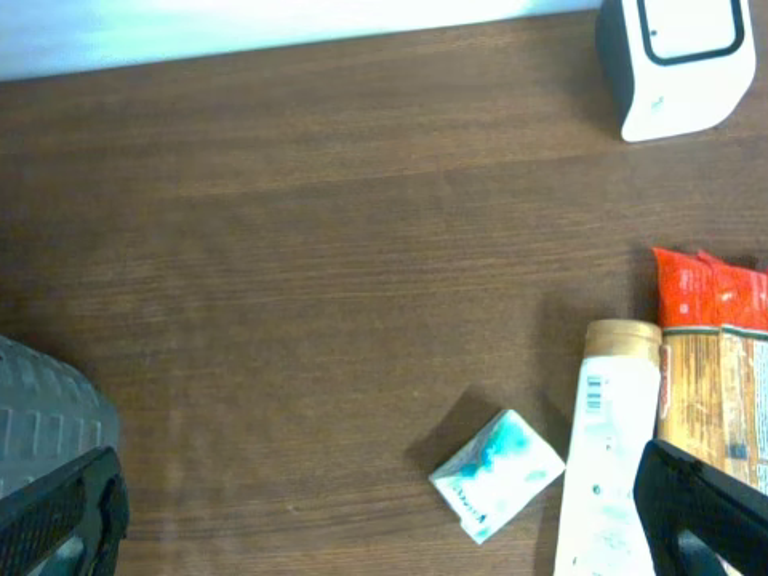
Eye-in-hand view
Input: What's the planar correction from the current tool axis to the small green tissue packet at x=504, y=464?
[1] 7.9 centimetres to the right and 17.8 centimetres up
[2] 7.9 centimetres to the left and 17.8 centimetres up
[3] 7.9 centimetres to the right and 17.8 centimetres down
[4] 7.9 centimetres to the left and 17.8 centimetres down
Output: 3
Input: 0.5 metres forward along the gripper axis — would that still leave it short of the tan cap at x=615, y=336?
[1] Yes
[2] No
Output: 2
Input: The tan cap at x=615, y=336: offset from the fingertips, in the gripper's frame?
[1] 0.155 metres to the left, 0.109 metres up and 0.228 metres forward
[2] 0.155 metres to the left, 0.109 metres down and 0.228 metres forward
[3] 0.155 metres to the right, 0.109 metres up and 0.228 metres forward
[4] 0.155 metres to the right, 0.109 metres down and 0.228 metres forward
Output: 4
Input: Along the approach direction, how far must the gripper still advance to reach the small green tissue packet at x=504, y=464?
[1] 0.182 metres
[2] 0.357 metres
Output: 1
